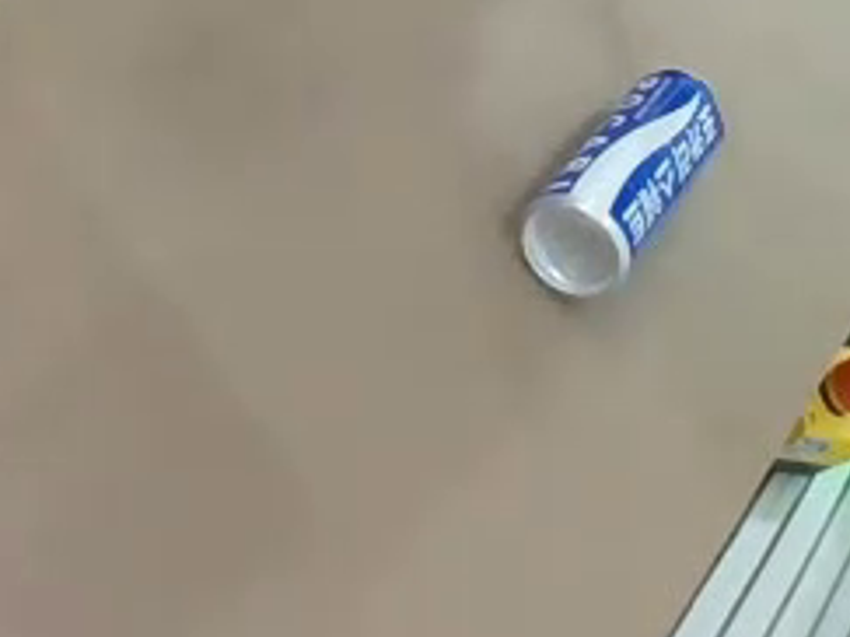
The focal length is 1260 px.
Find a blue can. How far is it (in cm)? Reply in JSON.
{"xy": [624, 180], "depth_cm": 53.9}
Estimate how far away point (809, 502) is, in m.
0.818
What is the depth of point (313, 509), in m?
0.429
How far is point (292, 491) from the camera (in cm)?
42.6
